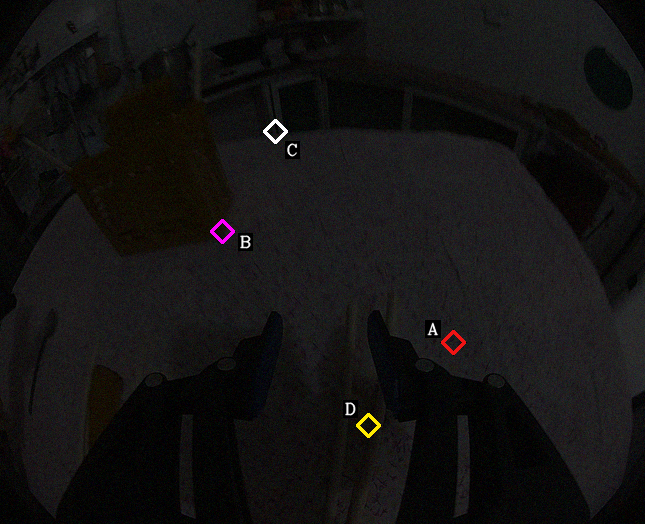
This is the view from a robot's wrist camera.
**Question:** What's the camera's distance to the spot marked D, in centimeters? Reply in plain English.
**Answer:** Roughly 12.3cm from the viewpoint.

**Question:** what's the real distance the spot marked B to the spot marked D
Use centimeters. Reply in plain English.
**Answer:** Looks like 21.2cm.

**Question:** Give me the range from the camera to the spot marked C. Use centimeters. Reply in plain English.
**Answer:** The spot marked C sits about 110.3cm away.

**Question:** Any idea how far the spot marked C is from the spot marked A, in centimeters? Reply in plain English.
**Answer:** Straight line: 121.3cm.

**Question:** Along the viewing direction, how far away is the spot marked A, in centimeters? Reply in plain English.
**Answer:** It's roughly 15.0cm from the lens.

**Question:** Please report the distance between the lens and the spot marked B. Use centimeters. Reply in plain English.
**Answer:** 23.5cm.

